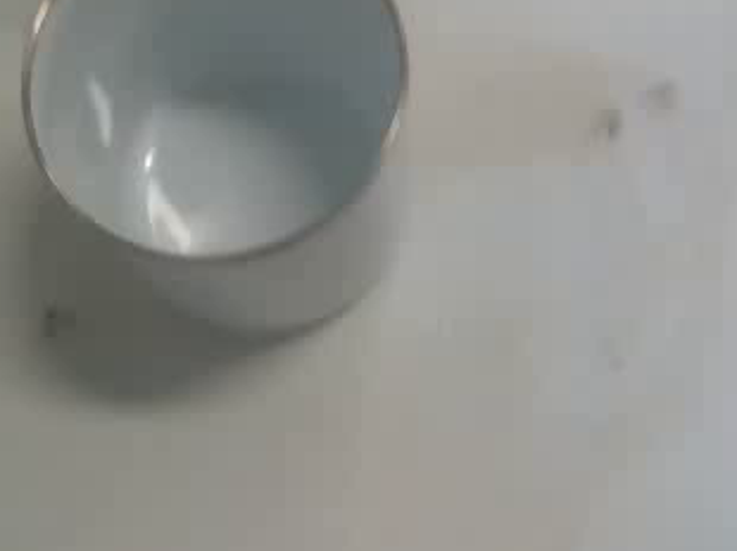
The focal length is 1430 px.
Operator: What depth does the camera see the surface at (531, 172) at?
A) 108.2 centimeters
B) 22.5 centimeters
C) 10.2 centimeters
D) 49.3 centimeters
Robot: D) 49.3 centimeters
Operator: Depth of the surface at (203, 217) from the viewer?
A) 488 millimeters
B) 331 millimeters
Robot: A) 488 millimeters
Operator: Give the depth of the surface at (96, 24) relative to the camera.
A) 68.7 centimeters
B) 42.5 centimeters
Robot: B) 42.5 centimeters
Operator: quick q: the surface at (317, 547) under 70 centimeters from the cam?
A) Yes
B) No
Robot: A) Yes
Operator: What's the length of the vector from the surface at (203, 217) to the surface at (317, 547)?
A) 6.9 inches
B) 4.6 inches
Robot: B) 4.6 inches
